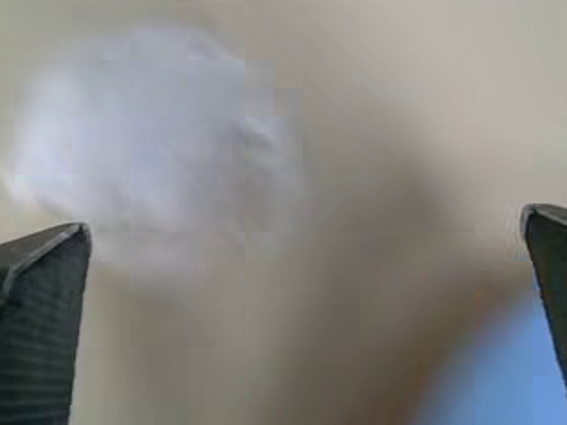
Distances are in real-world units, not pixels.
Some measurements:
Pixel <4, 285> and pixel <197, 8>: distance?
0.133m
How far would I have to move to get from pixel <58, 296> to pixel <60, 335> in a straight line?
0.005m
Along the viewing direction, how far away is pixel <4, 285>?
0.070m
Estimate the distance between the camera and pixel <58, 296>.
0.086m
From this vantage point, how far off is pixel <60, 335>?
0.086m
